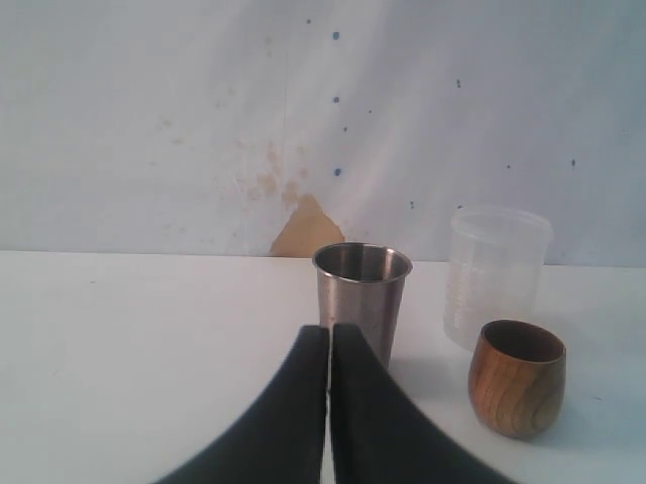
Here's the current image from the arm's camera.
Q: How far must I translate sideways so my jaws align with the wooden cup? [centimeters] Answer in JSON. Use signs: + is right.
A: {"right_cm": 14.8}
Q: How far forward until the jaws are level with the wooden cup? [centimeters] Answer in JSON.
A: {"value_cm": 21.6}
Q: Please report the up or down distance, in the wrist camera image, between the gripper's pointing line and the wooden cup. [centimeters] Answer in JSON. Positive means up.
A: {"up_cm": -17.2}
